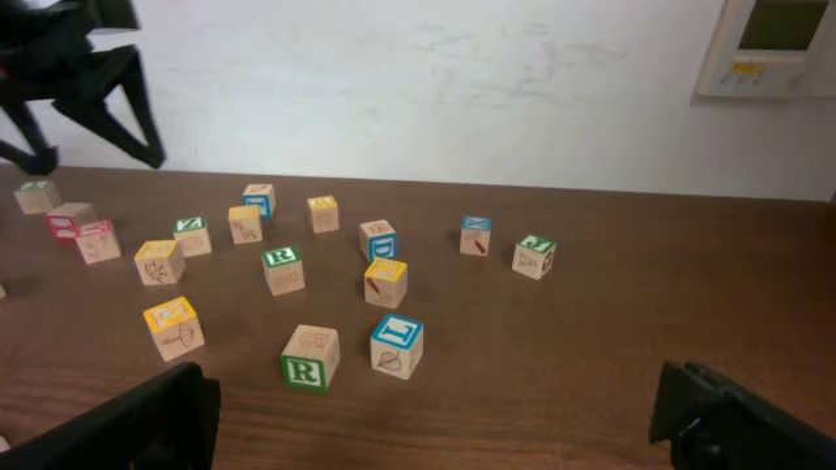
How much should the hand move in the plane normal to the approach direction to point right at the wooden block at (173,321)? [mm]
left 179 mm, down 117 mm
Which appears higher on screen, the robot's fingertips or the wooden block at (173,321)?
the wooden block at (173,321)
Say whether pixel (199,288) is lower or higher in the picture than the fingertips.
higher
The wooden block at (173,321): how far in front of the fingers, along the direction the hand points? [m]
approximately 0.182 m
